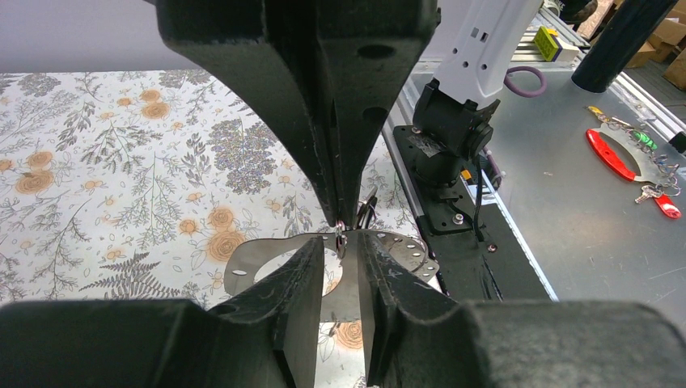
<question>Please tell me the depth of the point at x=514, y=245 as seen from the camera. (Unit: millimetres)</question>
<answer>439</answer>
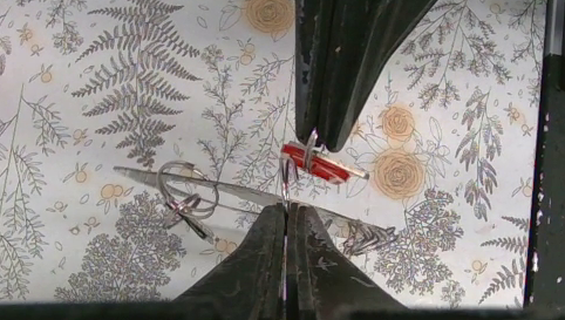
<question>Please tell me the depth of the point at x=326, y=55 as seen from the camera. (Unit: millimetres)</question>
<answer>116</answer>
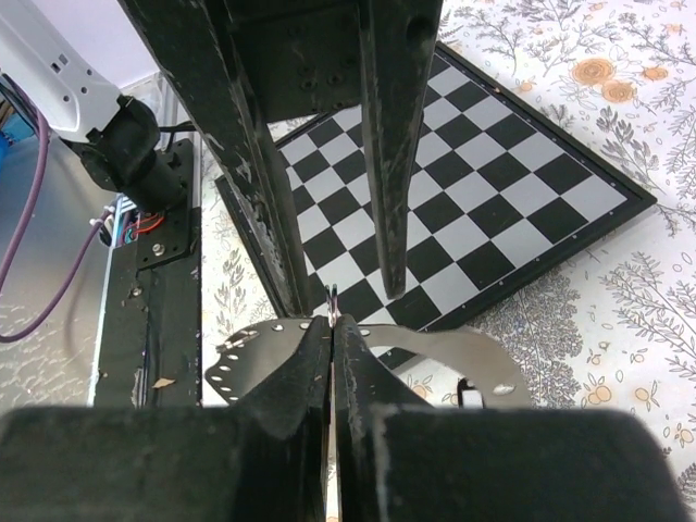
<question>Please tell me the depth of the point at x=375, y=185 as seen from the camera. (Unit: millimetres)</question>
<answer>139</answer>
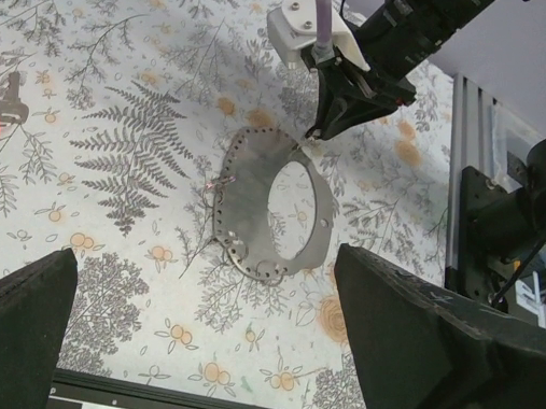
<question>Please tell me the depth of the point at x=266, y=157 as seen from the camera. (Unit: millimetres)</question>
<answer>453</answer>
